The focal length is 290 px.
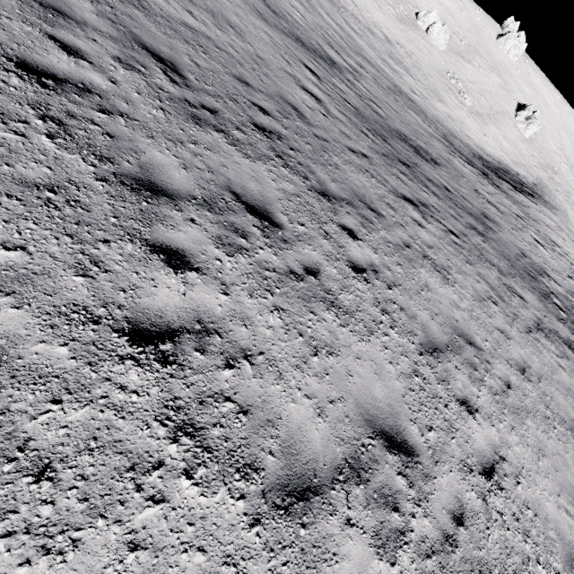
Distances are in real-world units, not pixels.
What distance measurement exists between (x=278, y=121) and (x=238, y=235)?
4.88 metres

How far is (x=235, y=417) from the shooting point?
2980 mm

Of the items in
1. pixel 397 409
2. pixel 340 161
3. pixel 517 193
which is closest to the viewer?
pixel 397 409

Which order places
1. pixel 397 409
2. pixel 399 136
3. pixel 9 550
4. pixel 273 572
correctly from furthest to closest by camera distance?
1. pixel 399 136
2. pixel 397 409
3. pixel 273 572
4. pixel 9 550

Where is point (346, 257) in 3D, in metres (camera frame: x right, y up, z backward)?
(1.21, 0.59, -5.80)

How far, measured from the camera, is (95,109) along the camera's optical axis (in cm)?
415

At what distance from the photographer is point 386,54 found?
121ft

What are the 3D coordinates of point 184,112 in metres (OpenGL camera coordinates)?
(-1.93, 3.27, -5.38)

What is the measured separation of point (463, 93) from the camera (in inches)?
1838

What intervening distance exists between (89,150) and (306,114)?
7.42 m

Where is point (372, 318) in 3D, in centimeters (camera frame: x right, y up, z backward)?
(155, -58, -520)

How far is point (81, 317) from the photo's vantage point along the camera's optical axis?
2670mm

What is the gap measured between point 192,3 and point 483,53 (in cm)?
7501

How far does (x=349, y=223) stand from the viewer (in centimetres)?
663

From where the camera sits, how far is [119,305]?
9.56 feet

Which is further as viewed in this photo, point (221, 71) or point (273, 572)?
point (221, 71)

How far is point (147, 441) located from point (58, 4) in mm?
7375

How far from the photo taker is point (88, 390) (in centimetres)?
243

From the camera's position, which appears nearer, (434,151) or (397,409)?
(397,409)

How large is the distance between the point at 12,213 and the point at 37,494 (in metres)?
2.49

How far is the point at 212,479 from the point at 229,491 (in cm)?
20

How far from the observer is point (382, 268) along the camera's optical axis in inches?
251

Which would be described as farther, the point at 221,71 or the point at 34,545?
the point at 221,71
